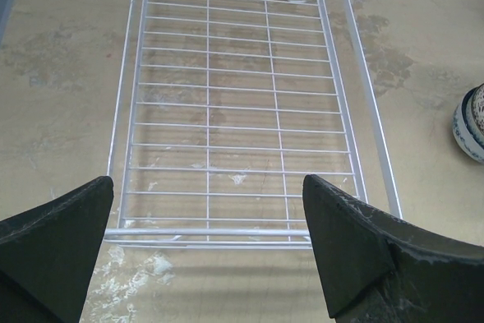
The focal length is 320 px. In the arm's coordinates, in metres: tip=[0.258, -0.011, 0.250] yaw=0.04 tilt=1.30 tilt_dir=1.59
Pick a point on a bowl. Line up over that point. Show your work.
Bowl: pixel (464, 138)
Going straight down, the gripper lands at: (195, 244)
Error right in the image ≈ 0.340 m
Error up in the image ≈ 0.127 m
Image right, in the arm's axes = (cos(yaw), sin(yaw)) = (cos(0.04), sin(0.04)) = (0.999, 0.040)
Image up, in the arm's axes = (-sin(yaw), cos(yaw)) = (-0.040, 0.999)
Move = error right × image right + error up × image up = 0.340 × (0.999, 0.040) + 0.127 × (-0.040, 0.999) = (0.335, 0.140) m
Target = tip + move = (0.258, -0.011) + (0.335, 0.140) = (0.593, 0.129) m
Length of the move = √(0.335² + 0.140²) = 0.363 m
Lined up to begin with (within 0.02 m)? 0.363 ≥ 0.02, so no
